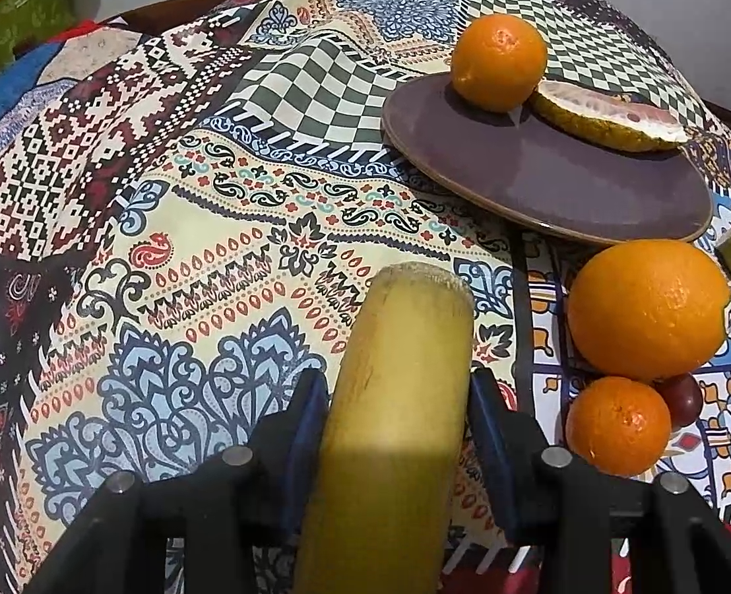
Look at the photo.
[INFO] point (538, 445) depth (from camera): 8.2 centimetres
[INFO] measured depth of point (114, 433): 10.3 centimetres
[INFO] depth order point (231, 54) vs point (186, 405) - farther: point (231, 54)
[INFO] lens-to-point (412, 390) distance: 10.1 centimetres
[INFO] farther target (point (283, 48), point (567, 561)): point (283, 48)
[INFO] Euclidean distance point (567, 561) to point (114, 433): 12.2 centimetres
